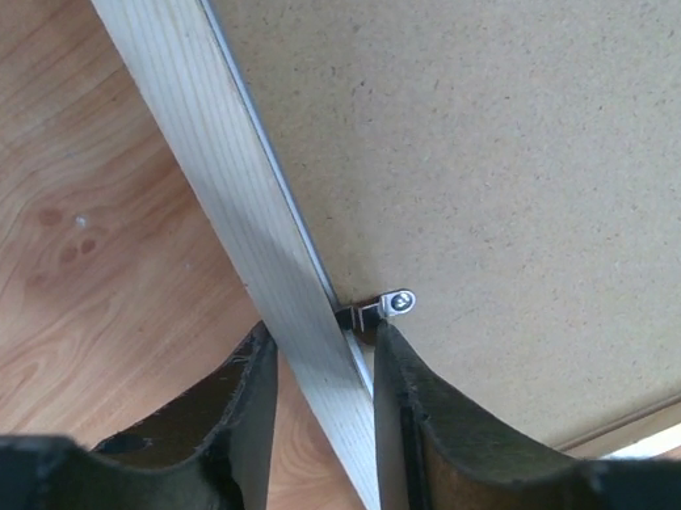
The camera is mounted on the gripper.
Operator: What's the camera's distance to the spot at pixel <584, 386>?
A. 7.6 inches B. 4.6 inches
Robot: A. 7.6 inches
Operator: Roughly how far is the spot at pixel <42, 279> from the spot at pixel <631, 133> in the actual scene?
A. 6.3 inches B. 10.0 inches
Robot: A. 6.3 inches
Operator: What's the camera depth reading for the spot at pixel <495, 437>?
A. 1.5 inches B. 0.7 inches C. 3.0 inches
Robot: C. 3.0 inches
